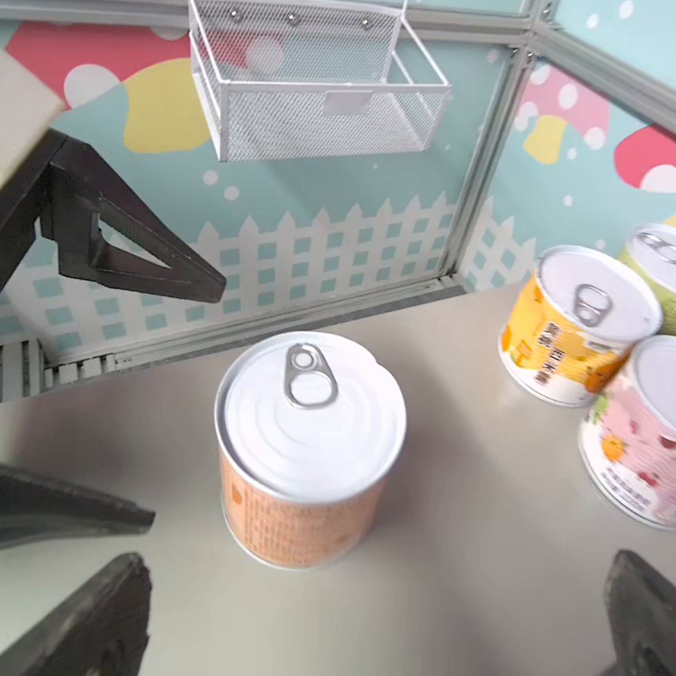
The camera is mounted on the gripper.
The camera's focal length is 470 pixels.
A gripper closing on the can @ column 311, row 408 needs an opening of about seven centimetres.
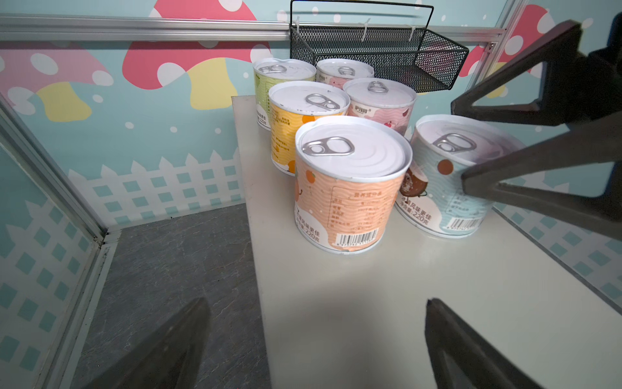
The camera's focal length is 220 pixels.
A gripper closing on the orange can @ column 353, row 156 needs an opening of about six centimetres.
